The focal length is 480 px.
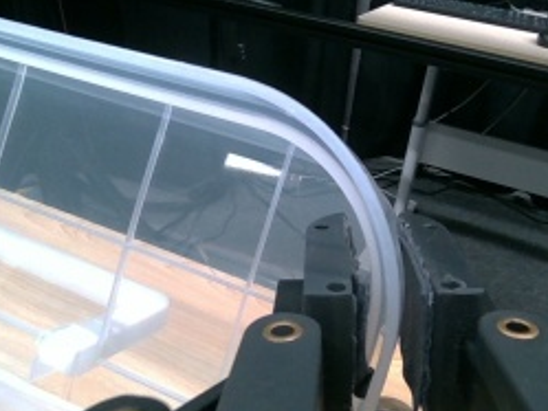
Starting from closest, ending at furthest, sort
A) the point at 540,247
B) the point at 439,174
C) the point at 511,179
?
the point at 511,179 → the point at 540,247 → the point at 439,174

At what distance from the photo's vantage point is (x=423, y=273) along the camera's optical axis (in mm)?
80

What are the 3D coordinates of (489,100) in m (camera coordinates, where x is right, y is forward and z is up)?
(0.774, 1.643, 0.380)

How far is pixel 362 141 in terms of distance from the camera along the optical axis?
2.079 meters

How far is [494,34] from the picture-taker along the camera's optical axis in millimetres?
1038

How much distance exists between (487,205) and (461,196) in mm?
110

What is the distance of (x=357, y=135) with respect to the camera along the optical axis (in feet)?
6.790

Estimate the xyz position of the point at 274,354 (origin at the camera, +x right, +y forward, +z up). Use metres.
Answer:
(0.000, 0.063, -0.020)

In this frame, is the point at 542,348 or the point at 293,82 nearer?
the point at 542,348

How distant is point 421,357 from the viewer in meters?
0.075

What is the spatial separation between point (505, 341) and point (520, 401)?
0.011 m

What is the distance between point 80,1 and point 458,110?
1247mm

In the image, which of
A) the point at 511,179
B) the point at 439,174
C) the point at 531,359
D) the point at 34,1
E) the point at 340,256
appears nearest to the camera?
the point at 531,359

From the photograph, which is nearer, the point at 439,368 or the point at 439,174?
the point at 439,368

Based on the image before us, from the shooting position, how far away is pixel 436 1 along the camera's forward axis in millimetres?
1253

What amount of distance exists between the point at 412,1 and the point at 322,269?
1319mm

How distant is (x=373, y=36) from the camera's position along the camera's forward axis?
0.942 meters

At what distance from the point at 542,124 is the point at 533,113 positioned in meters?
0.070

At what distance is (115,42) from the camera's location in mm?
1490

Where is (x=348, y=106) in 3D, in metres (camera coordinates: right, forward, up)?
(0.322, 2.018, 0.419)

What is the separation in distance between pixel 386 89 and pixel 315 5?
0.420 meters

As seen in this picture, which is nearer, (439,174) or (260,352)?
(260,352)

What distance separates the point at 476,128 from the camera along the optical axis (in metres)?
1.705
